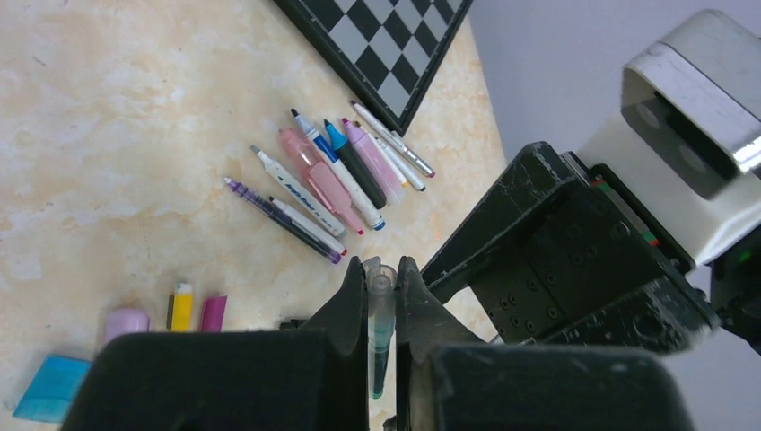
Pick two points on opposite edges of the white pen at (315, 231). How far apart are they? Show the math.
Physical size ≈ 8.5 cm
Endpoints: (269, 197), (345, 254)
Apparent size = √((345 - 269)² + (254 - 197)²) = 95 px
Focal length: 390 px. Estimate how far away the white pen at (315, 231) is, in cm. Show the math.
Depth = focal length × physical size / apparent size = 390 × 8.5 / 95 = 34.9 cm
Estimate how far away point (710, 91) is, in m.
0.097
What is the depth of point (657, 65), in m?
0.103
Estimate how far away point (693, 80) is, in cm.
9.9
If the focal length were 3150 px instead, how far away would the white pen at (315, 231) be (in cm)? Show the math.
Depth = focal length × physical size / apparent size = 3150 × 8.5 / 95 = 281.8 cm
